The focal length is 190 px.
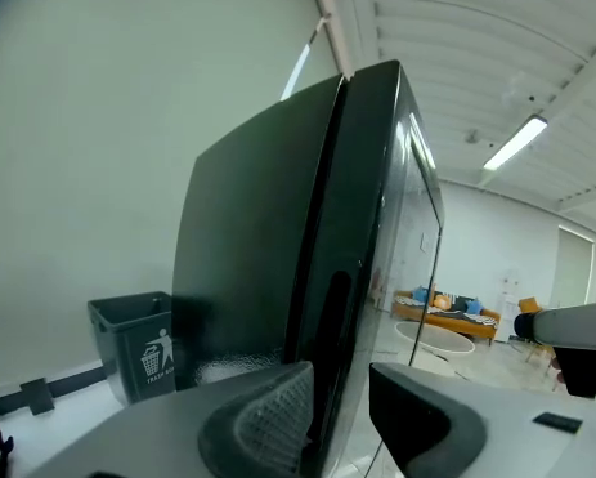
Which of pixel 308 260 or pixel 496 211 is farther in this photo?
pixel 496 211

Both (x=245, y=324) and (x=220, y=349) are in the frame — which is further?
(x=220, y=349)

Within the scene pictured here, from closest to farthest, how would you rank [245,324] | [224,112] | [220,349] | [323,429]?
1. [323,429]
2. [245,324]
3. [220,349]
4. [224,112]

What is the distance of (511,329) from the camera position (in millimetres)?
1866

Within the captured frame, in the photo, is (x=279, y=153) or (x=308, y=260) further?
(x=279, y=153)

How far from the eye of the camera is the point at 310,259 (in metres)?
0.12

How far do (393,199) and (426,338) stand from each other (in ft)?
6.24

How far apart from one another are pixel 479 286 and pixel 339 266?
395.5 centimetres

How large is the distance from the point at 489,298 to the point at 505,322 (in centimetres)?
53.0

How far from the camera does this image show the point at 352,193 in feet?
0.36

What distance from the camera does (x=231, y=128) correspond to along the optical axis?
2.497 ft

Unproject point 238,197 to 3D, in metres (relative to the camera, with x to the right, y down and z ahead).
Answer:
(-0.060, -0.042, 0.200)

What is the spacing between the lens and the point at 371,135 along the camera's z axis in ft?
0.38

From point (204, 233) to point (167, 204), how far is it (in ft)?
1.56

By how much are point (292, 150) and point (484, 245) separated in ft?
13.13

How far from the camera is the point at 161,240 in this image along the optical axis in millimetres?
604

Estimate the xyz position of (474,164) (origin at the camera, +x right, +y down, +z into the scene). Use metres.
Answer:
(2.813, -1.375, 2.361)

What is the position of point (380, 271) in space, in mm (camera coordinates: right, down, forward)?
(50, 19, 109)

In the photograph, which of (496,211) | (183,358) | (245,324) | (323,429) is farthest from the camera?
(496,211)

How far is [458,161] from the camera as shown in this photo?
2.50 meters

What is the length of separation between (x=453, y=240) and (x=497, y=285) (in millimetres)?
1213

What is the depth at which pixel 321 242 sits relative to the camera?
11.8 centimetres

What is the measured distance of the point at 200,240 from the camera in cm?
26.4
